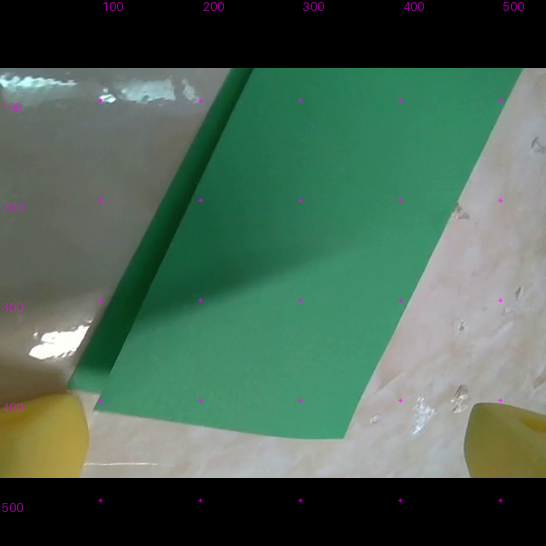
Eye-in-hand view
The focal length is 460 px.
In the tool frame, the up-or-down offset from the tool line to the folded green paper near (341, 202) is 3 cm up.
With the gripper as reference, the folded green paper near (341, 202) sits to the right.
